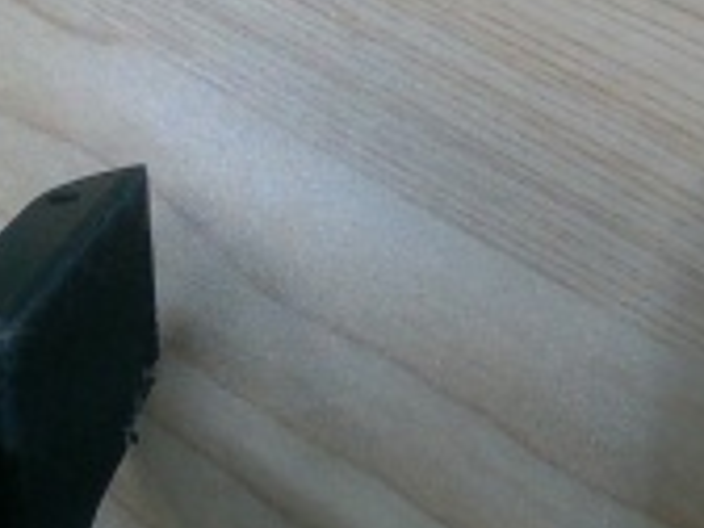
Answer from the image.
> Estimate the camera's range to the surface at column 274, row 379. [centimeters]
Roughly 11 cm.
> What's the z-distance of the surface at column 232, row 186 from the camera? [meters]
0.12 m or so.
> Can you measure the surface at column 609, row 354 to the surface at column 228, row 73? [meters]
About 0.06 m, straight-line.
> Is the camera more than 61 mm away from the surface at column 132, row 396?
Yes.
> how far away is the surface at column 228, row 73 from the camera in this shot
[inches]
Maybe 5 in.
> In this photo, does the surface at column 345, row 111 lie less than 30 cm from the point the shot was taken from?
Yes.
